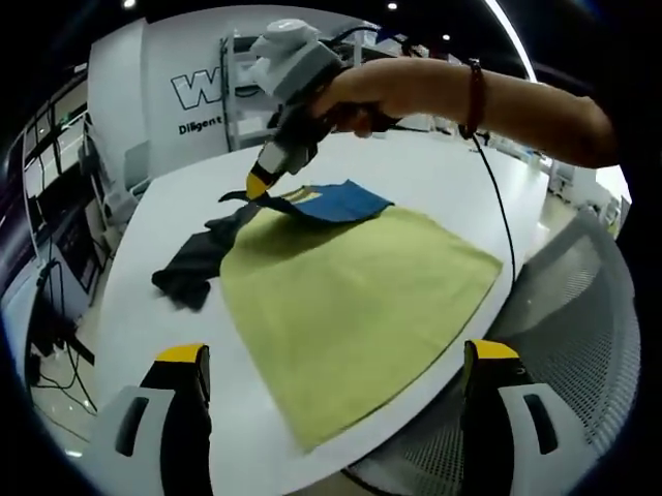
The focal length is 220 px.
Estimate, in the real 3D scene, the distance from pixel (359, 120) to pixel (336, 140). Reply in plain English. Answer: My estimate is 0.976m.
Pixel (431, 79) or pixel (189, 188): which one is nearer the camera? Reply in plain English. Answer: pixel (431, 79)
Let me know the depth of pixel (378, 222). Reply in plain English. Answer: That's 0.377m.
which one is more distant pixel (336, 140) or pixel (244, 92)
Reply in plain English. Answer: Pixel (244, 92), it's more distant.
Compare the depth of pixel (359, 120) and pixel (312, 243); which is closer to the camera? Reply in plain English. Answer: Pixel (359, 120) is in front.
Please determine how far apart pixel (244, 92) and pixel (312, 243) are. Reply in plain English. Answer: 2.705m or so.
